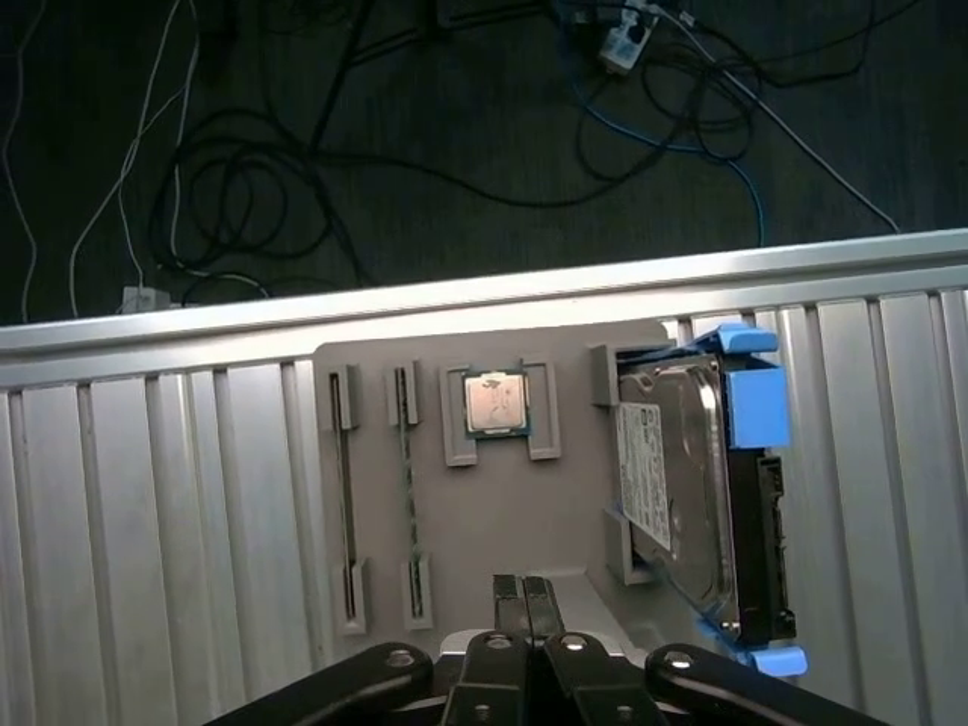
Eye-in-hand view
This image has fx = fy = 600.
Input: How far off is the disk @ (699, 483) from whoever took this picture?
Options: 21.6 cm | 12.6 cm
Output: 21.6 cm
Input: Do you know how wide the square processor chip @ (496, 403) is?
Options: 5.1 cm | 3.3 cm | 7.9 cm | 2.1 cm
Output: 3.3 cm
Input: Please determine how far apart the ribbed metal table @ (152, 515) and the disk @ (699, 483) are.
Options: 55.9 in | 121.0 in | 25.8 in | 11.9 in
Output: 11.9 in
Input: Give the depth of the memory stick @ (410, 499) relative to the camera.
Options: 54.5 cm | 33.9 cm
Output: 33.9 cm
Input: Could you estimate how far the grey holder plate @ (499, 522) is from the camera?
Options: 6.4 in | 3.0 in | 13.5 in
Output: 13.5 in
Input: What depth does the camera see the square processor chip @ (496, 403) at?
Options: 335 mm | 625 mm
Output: 335 mm
